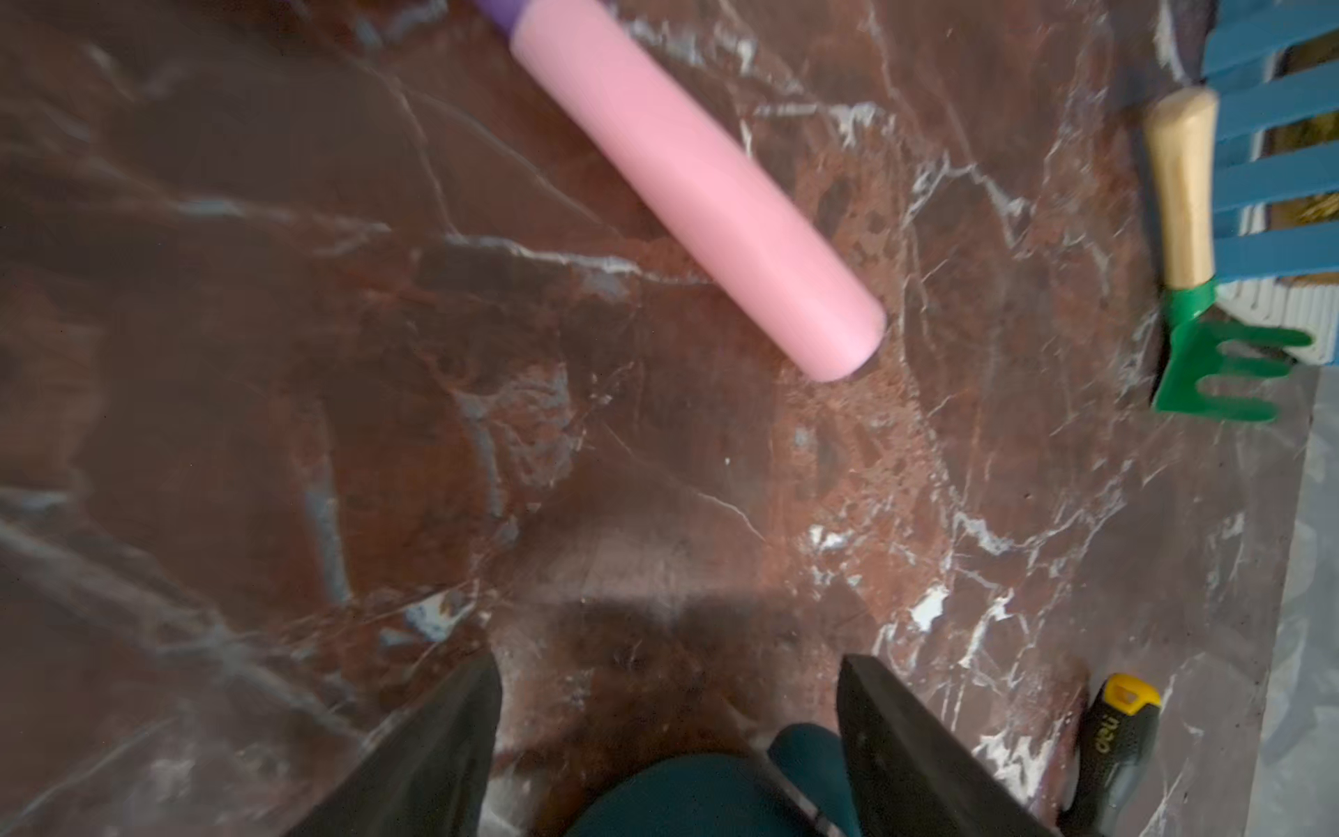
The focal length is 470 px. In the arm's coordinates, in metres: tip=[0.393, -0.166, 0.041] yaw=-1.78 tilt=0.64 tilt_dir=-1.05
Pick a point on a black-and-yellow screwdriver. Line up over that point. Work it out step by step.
Black-and-yellow screwdriver: at (1118, 730)
Spot straight below the gripper: (615, 625)
Gap right in the image ≈ 0.267 m
Gap up in the image ≈ -0.109 m
Image right, in the arm's axes = (cos(yaw), sin(yaw)) = (cos(-1.78), sin(-1.78)) = (-0.208, -0.978)
Image up, in the arm's axes = (-sin(yaw), cos(yaw)) = (0.978, -0.208)
Move = gap right × image right + gap up × image up = 0.267 × (-0.208, -0.978) + (-0.109) × (0.978, -0.208) = (-0.162, -0.238) m
Goal = tip + move = (0.393, -0.166) + (-0.162, -0.238) = (0.231, -0.404) m
Distance to move = √((-0.162)² + (-0.238)²) = 0.288 m
Lined up already (within 0.02 m)? 0.288 ≥ 0.02, so no
